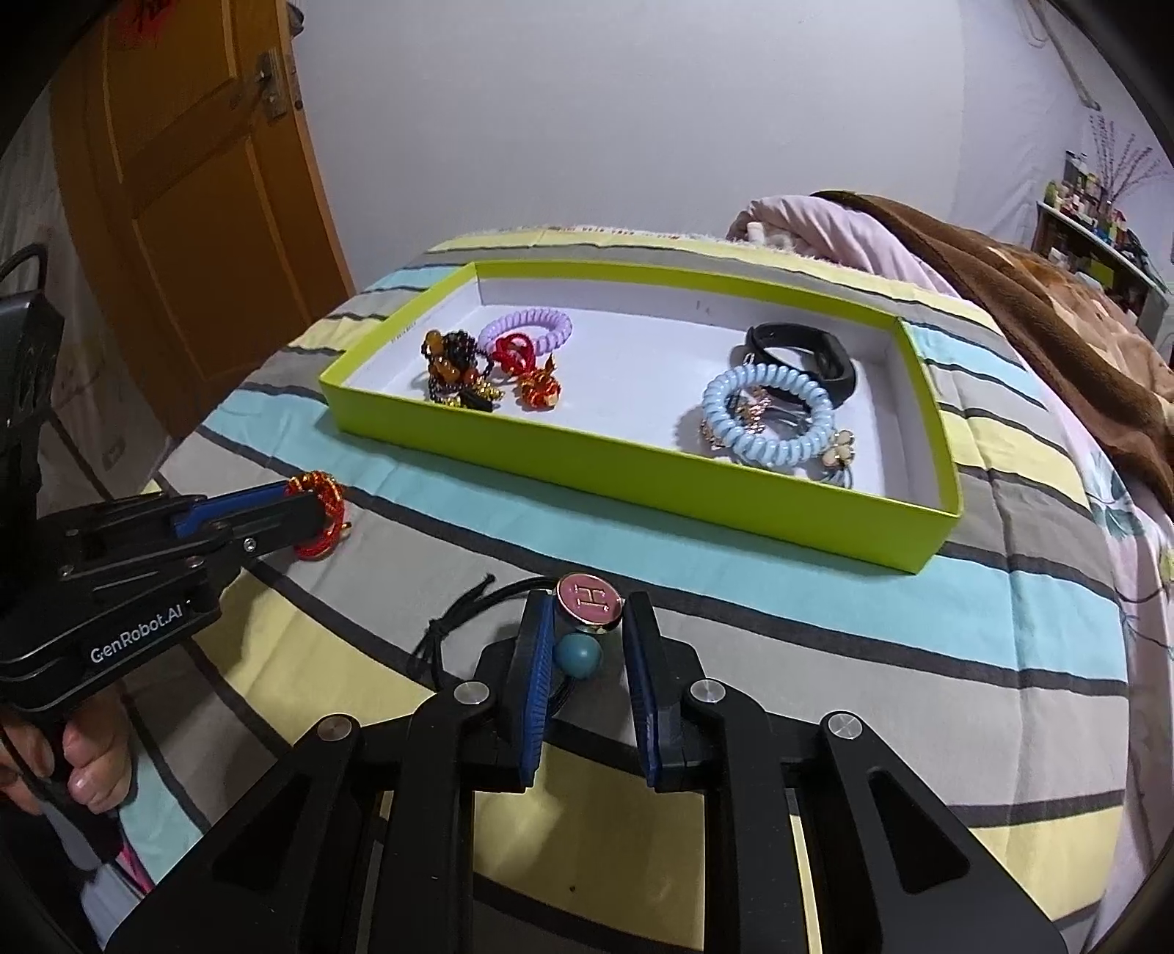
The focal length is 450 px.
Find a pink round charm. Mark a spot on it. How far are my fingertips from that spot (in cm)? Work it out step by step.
Where the fingertips would meet: pixel (587, 617), depth ≈ 12.9 cm
Pink round charm: pixel (588, 597), depth ≈ 12.2 cm
Forward = object depth - fingertip depth = 12.2 - 12.9 = -0.7 cm
Right of the fingertips ≈ 0.0 cm
Down from the fingertips ≈ -0.8 cm
Total distance = √(forward² + right² + down²) = √((-0.7)² + 0.0² + (-0.8)²) = 1.1 cm
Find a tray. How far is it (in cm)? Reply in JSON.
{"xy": [658, 332], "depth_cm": 24.5}
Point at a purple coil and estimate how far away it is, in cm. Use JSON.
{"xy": [556, 323], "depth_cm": 25.0}
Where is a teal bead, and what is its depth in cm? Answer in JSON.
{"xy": [577, 654], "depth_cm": 11.2}
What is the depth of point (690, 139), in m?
0.929
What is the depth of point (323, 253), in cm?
78.1
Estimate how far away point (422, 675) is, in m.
0.128
